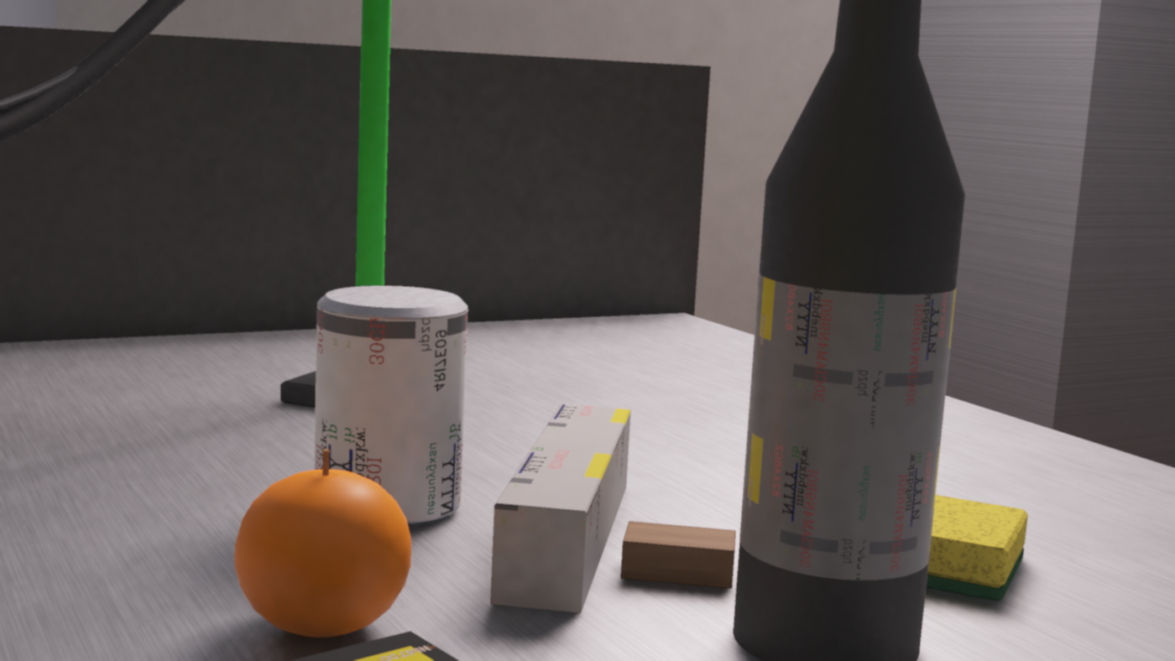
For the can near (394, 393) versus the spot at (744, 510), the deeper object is the can near (394, 393).
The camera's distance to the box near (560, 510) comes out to 58.7 cm.
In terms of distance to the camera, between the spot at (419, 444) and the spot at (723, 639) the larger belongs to the spot at (419, 444).
